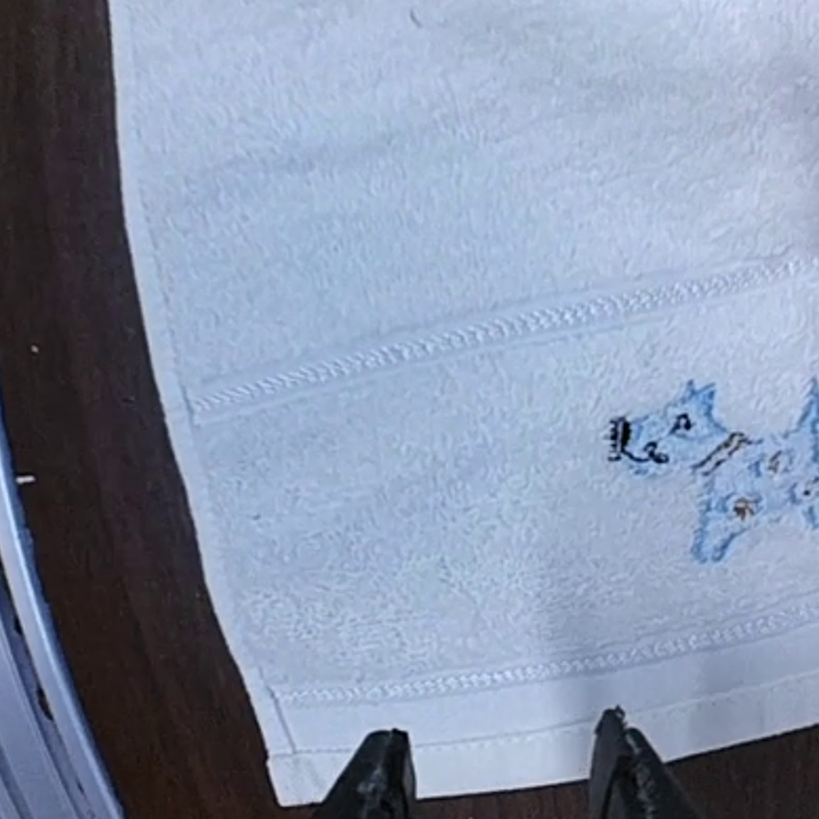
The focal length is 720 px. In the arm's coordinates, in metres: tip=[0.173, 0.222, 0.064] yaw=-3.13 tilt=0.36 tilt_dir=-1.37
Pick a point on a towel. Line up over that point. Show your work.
Towel: at (647, 260)
Going straight down, the gripper lands at: (520, 633)
Gap right in the image ≈ 0.025 m
Gap up in the image ≈ 0.074 m
Image right, in the arm's axes = (cos(yaw), sin(yaw)) = (cos(-3.13), sin(-3.13)) = (-1.000, -0.012)
Image up, in the arm's axes = (-sin(yaw), cos(yaw)) = (0.012, -1.000)
Move = gap right × image right + gap up × image up = 0.025 × (-1.000, -0.012) + 0.074 × (0.012, -1.000) = (-0.024, -0.074) m
New position = tip + move = (0.173, 0.222) + (-0.024, -0.074) = (0.149, 0.148) m
Distance to move = √((-0.024)² + (-0.074)²) = 0.078 m
Lined up before the move (within 0.02 m)? 0.078 ≥ 0.02, so no
